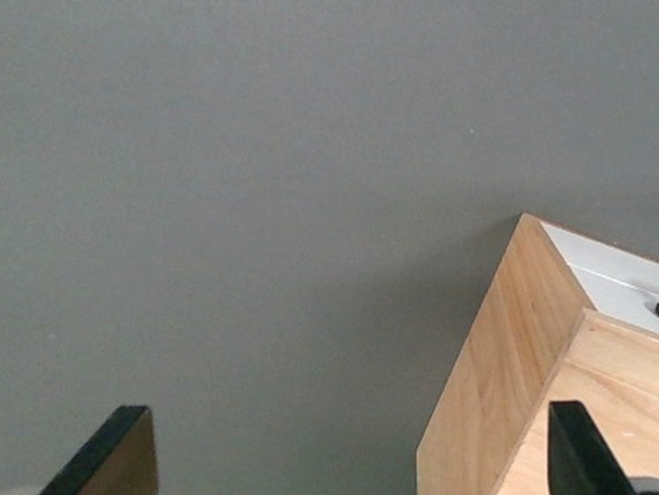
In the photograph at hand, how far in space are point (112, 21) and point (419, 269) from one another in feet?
1.085

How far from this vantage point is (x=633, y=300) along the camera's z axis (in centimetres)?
43.2

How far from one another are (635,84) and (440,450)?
348 millimetres

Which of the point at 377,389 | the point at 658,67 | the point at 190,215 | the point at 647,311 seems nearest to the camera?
the point at 647,311

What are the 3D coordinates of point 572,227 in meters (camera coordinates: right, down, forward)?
(0.212, -0.017, 0.572)

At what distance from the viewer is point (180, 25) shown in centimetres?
55.1

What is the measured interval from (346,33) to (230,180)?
0.159 metres

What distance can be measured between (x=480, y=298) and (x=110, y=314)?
0.337 m

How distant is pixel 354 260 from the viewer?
603 mm

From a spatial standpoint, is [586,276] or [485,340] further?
[485,340]

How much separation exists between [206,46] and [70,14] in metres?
0.113

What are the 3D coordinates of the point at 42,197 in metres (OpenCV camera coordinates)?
(-0.249, -0.045, 0.613)

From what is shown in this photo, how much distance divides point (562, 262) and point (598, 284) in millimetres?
31

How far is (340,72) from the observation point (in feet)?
1.802

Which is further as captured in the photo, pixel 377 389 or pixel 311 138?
pixel 377 389

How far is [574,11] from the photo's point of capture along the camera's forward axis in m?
0.513

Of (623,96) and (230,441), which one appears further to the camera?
(230,441)

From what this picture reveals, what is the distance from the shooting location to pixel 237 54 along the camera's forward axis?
0.554m

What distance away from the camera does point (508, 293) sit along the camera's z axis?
1.750ft

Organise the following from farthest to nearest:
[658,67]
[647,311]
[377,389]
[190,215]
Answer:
[377,389], [190,215], [658,67], [647,311]

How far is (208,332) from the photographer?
641 mm

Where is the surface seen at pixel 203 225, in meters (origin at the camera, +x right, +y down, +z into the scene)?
(-0.109, -0.020, 0.607)

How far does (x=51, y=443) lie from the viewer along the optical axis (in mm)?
699
